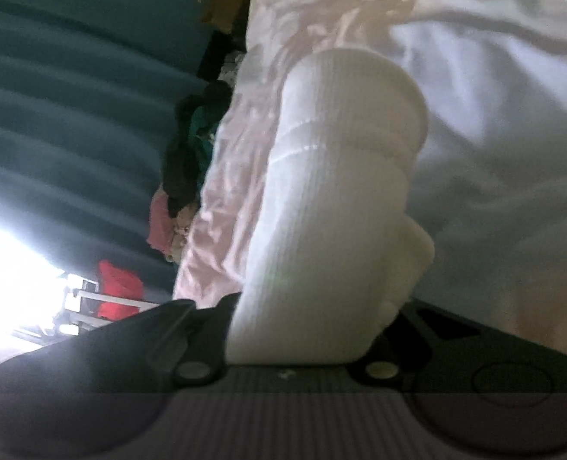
Find the real distance, not the image one, between the surface at <199, 28> and the surface at <97, 39>. [metres]
0.55

How far from the camera would you say the surface at <208, 9> is? [metres]
1.36

Estimate the true distance between the surface at <211, 79> and the surface at <208, 9>. [metres]
0.40

